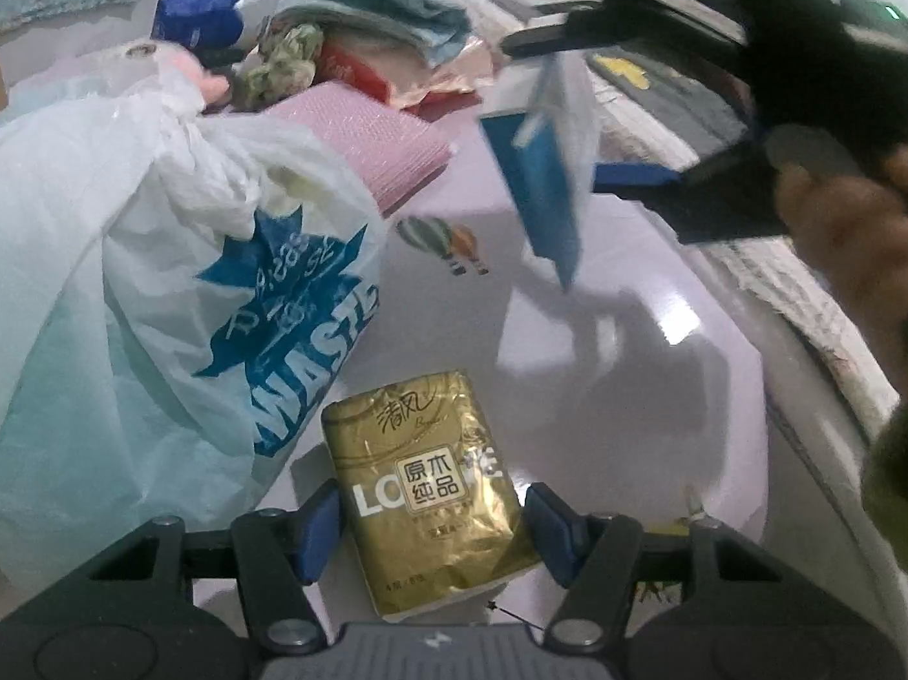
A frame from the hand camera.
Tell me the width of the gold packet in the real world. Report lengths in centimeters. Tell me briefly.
4.7 cm, roughly.
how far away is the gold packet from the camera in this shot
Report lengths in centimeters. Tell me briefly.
That's 13.4 cm.
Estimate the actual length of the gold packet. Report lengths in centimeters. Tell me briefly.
I make the gold packet about 6.7 cm.
